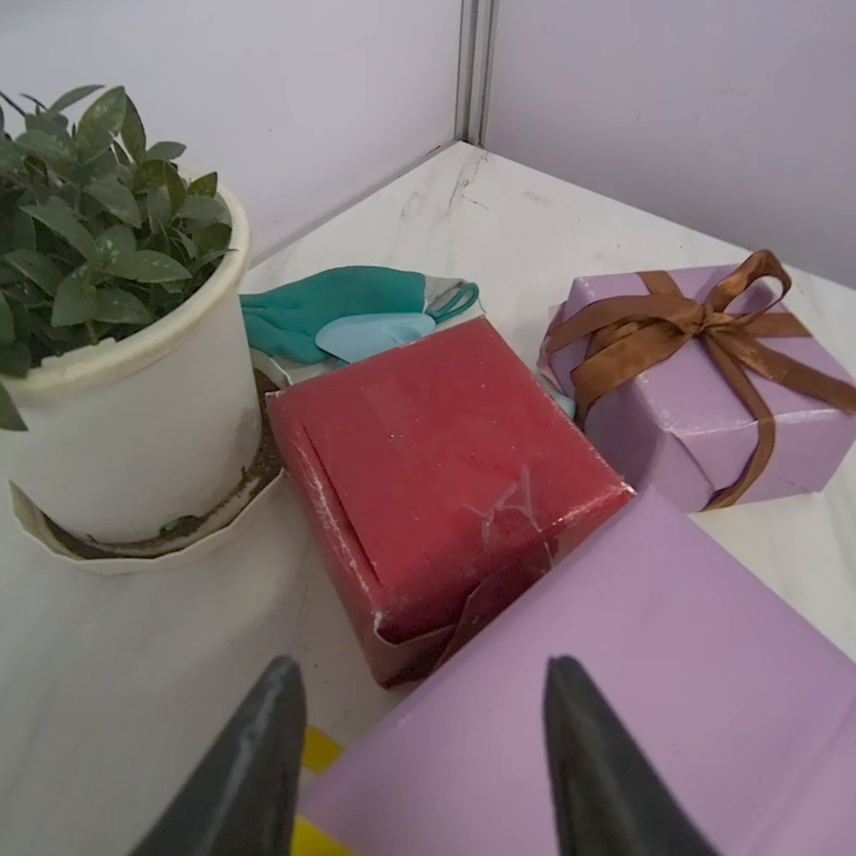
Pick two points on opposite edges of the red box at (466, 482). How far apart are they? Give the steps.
Actual size ≈ 13.5 cm
Edge pixels: (321, 547), (580, 433)
Size in the image = √((580 - 321)² + (547 - 433)²) = 283 px
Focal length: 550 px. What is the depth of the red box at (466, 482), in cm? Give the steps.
Distance from the camera = focal length × actual size / size in the image = 550 × 13.5 / 283 = 26.2 cm
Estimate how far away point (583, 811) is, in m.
0.08
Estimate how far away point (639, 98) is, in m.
0.59
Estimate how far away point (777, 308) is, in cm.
35.0
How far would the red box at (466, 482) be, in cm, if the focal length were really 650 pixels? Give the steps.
Distance from the camera = focal length × actual size / size in the image = 650 × 13.5 / 283 = 31.0 cm
